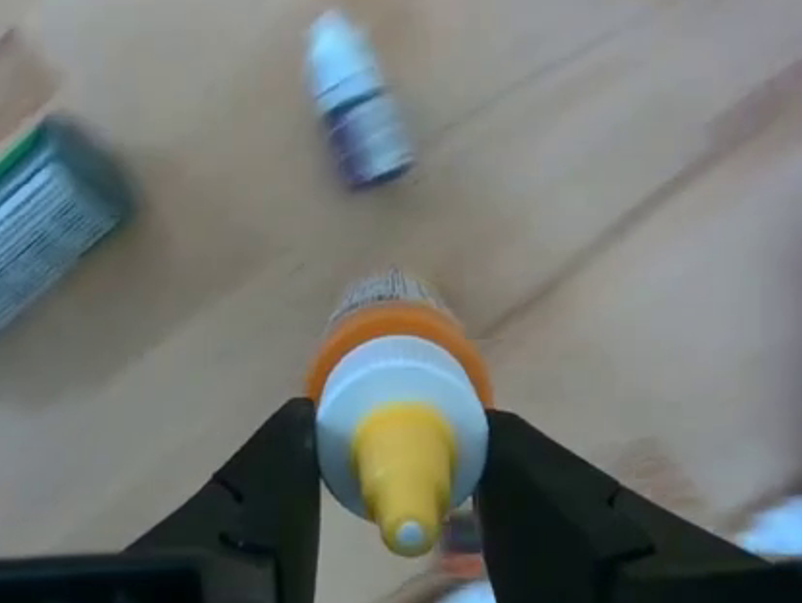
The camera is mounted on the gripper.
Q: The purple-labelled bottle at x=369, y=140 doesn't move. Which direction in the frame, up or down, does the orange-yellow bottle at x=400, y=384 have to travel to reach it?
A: up
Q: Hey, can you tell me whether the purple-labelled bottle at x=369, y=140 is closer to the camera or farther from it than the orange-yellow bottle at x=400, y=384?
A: farther
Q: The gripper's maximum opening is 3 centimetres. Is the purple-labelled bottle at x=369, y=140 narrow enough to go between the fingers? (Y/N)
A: Y.
